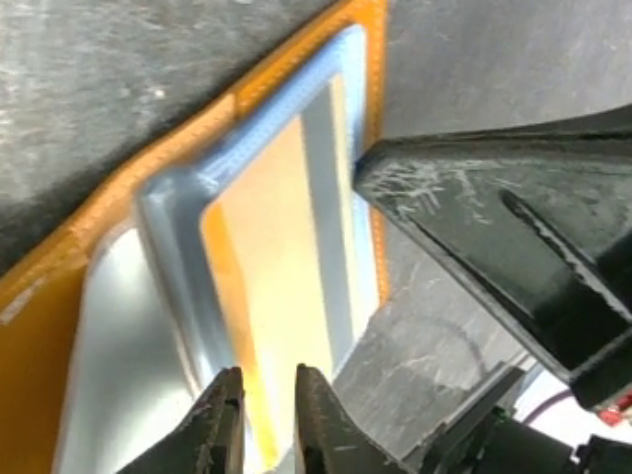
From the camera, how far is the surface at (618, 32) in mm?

439

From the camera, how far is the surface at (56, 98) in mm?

106

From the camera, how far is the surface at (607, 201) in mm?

185

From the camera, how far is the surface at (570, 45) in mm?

352

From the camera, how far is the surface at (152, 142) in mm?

128

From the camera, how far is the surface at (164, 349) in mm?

135

